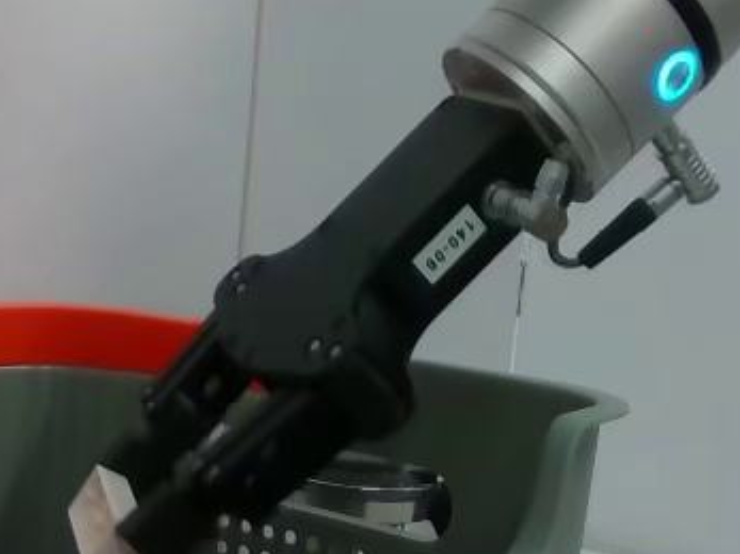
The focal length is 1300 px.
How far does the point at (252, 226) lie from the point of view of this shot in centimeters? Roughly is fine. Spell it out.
sixty-nine centimetres
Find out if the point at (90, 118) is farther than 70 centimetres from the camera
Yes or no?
no
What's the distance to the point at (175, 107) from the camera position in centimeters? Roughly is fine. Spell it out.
sixty-three centimetres
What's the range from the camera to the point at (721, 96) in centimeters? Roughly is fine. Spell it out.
ninety-three centimetres
